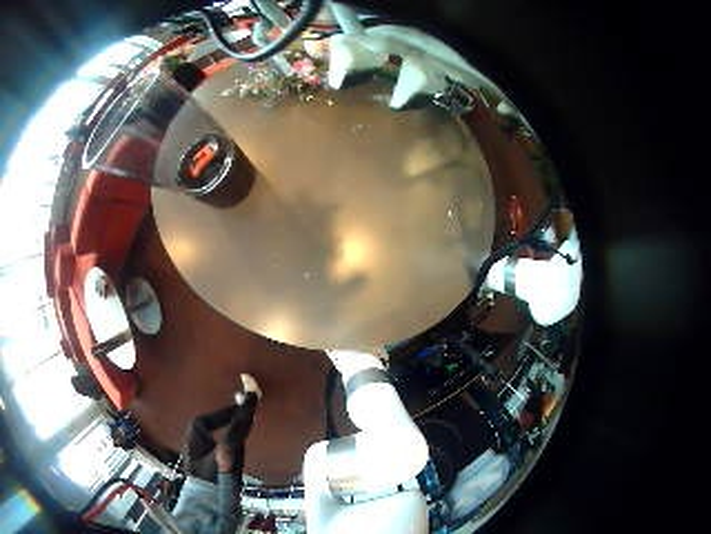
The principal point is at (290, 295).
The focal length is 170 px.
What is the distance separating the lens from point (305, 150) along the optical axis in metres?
0.25

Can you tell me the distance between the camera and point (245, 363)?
1.43 meters

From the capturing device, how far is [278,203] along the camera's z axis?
0.28 meters

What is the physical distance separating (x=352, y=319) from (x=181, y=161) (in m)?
0.38

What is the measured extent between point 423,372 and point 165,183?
2.356 ft

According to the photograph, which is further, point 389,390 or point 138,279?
point 138,279

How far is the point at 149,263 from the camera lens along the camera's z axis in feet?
4.41

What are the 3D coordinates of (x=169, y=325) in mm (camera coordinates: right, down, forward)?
(-1202, 300, 1449)

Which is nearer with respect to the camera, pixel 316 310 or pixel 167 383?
pixel 316 310

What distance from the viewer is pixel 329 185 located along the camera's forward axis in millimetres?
258

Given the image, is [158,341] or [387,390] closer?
[387,390]

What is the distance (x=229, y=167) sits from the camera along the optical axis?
0.20m

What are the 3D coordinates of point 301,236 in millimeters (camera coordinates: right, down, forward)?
(22, -107, 287)

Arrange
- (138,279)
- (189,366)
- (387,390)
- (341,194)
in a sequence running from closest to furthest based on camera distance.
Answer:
(387,390) < (341,194) < (138,279) < (189,366)

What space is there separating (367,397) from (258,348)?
124.9 centimetres

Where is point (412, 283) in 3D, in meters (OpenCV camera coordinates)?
(0.240, -0.025, 0.277)

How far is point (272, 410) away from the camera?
1542 millimetres

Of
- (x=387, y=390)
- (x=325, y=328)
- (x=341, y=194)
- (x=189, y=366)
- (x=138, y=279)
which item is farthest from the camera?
(x=189, y=366)

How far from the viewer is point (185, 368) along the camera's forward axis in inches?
60.83

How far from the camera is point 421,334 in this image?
0.37 meters

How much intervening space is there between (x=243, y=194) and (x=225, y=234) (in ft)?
0.28

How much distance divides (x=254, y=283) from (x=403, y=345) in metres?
0.42

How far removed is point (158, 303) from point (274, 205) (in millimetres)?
1558
